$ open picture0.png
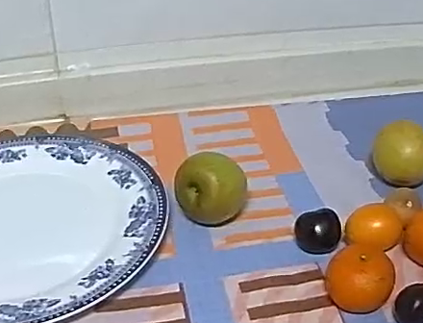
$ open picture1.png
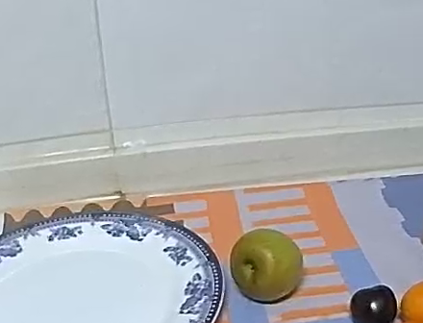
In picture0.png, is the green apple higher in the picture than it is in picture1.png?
Yes.
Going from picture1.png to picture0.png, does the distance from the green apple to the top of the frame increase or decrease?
Decrease.
